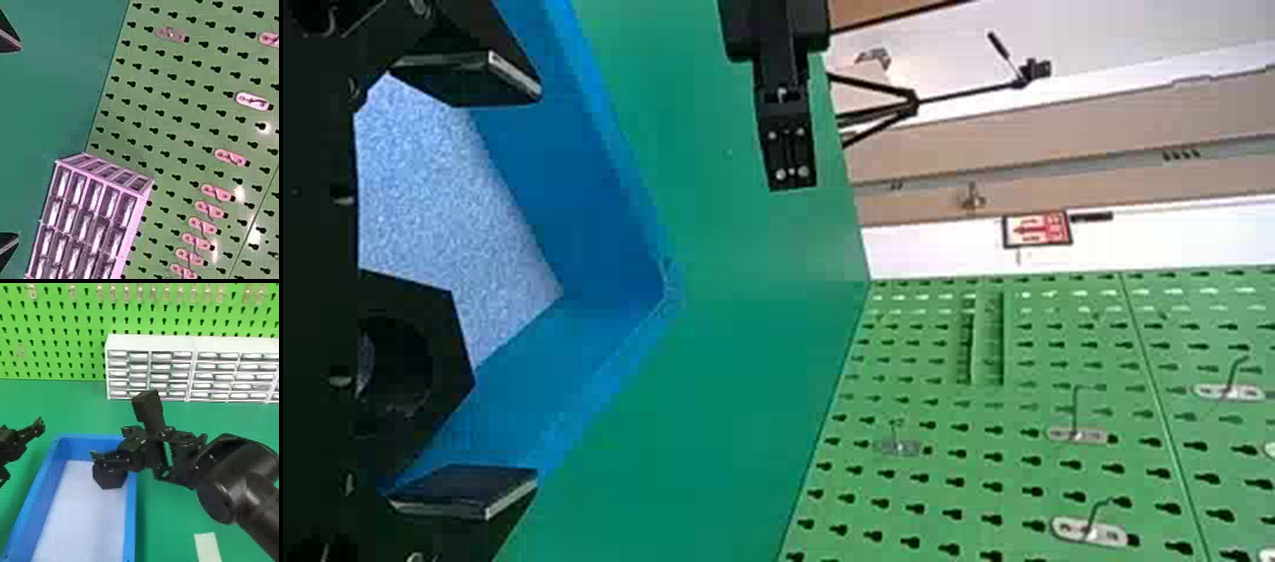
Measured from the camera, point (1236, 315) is 82 centimetres away.
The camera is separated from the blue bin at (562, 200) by 33 centimetres.
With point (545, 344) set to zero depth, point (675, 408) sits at 19 centimetres.
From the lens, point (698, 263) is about 55 centimetres away.
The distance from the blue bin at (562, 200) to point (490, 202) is 4 centimetres.
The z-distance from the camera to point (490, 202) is 32 centimetres.
